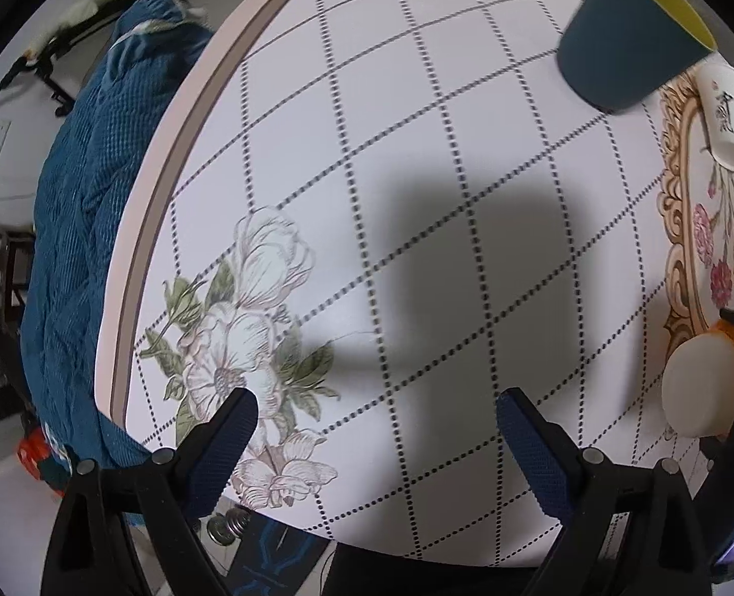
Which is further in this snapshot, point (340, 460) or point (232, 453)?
point (340, 460)

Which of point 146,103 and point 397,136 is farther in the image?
point 146,103

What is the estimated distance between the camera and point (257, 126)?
157 mm

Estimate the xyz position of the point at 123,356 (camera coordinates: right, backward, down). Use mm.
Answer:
(-180, -175, 43)

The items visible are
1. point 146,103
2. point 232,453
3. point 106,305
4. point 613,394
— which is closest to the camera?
point 232,453

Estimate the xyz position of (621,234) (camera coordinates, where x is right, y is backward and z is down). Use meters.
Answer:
(0.154, -0.140, -0.039)

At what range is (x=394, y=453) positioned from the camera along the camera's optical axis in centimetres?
16.1

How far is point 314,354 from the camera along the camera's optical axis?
0.161 m

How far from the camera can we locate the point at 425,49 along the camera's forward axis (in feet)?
0.473

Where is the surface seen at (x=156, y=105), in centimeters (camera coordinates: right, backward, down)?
(-41.9, -42.4, -38.1)

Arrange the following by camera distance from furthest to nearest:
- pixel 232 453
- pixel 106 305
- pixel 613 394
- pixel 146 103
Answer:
pixel 146 103
pixel 106 305
pixel 613 394
pixel 232 453

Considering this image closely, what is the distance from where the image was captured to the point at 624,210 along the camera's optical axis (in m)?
0.139

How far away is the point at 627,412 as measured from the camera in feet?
0.477

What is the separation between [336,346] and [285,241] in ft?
0.202

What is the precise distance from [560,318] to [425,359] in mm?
79

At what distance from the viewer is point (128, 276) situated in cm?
17.1

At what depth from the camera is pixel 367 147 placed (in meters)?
0.152

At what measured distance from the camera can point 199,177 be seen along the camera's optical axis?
162mm

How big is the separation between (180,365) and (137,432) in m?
0.087

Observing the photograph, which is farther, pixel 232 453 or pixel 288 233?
pixel 288 233

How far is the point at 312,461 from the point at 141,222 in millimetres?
191
